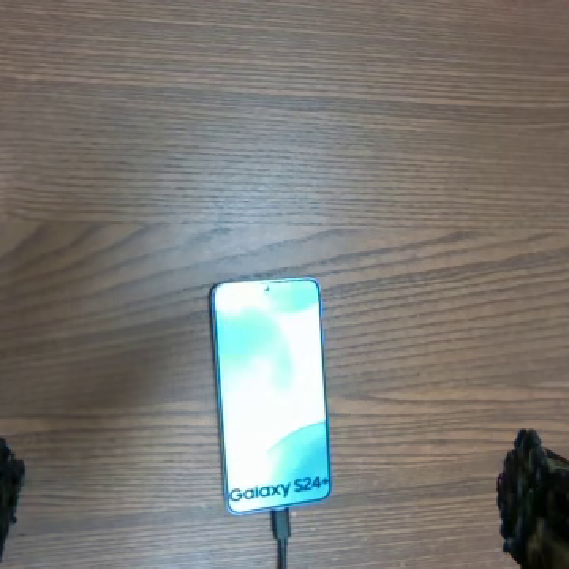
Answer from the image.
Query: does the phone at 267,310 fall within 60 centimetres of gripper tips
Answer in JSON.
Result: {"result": true}
